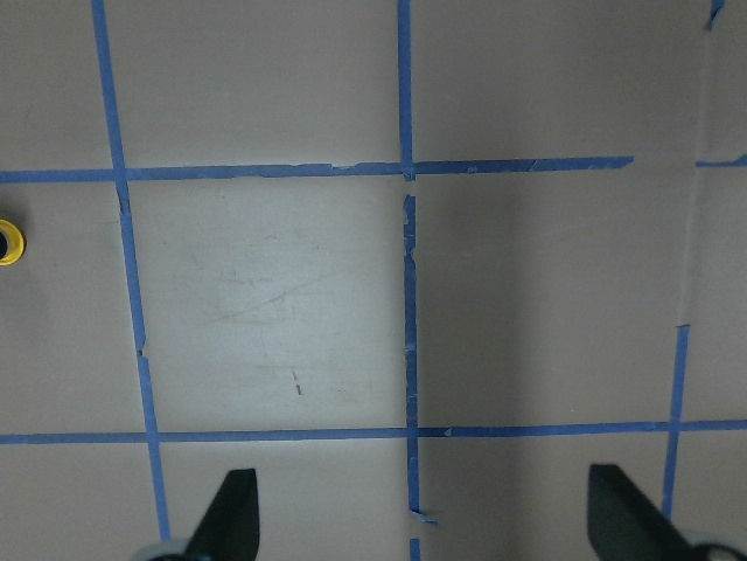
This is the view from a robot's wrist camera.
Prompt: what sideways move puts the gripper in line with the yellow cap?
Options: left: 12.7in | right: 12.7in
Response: left: 12.7in

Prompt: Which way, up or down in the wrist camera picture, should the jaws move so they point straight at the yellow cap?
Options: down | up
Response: up

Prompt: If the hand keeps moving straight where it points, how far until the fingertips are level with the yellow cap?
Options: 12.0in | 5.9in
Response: 12.0in

